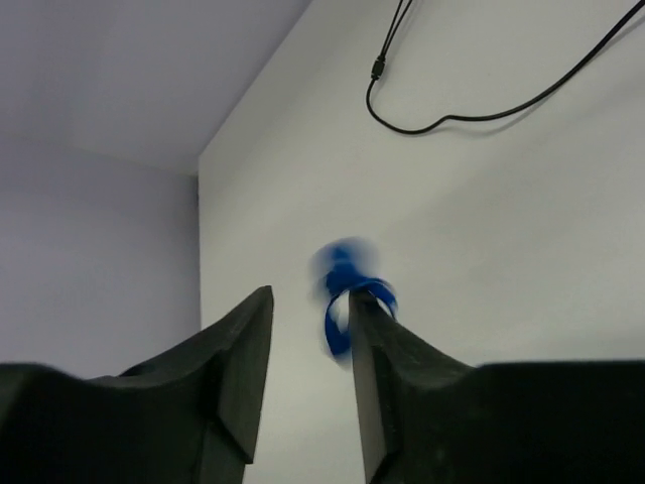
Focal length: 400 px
which of the surface at 425,138 and the surface at 318,231 does the camera see from farther away
surface at 318,231
How far into the scene is the surface at 73,37, counting from the camera? (in centimeters) Digits only.
51.4
I want to know how far the surface at 178,233 is from the camera. (in centimeters) Digits only.
77.0
Estimate the real-world distance between the surface at 54,218 and the surface at 425,138. (in centimeters) Digits only.
62.3
Which lies at the greater depth: the surface at 339,429 or the surface at 150,94?
surface at 150,94
